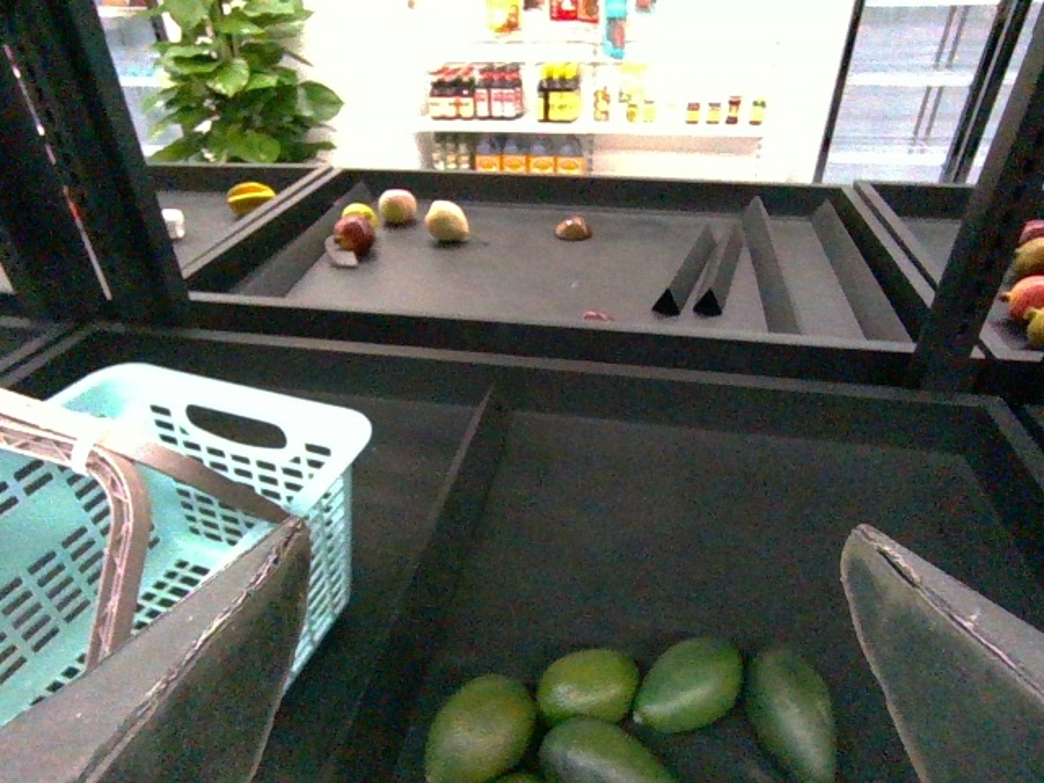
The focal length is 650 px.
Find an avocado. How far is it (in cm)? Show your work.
Location: (483, 726)
Endpoints: (431, 728), (534, 728)
Size in pixels = 534 - 431 = 103 px
Physical size ≈ 7.4 cm
Distance = focal length × physical size / size in pixels = 650 × 7.4 / 103 = 46.7 cm
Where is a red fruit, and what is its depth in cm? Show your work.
Location: (353, 232)
Endpoints: (336, 224), (372, 242)
Size in pixels = √((372 - 336)² + (242 - 224)²) = 40 px
Physical size ≈ 7.7 cm
Distance = focal length × physical size / size in pixels = 650 × 7.7 / 40 = 125.1 cm
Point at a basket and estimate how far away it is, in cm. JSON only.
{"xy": [56, 514], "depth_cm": 53.5}
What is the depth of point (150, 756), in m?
0.064
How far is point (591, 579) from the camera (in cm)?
60.7
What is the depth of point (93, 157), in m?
0.808
